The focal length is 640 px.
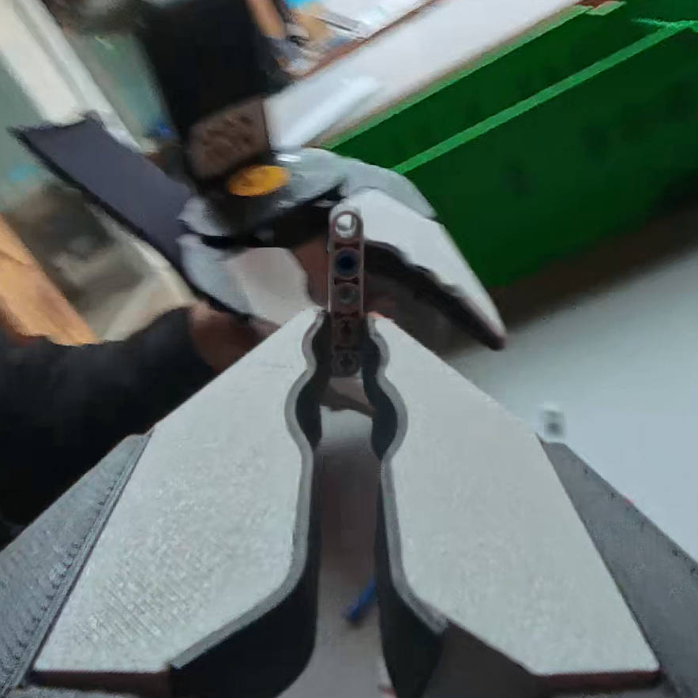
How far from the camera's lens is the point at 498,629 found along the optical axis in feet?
0.220

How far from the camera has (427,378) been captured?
10.9 centimetres

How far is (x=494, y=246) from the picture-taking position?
41.8cm

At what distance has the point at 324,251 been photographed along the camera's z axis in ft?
0.939

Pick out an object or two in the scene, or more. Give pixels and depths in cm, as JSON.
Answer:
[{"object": "thin grey beam", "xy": [345, 276], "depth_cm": 14.0}]

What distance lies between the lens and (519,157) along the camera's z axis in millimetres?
384

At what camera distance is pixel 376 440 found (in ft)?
0.385
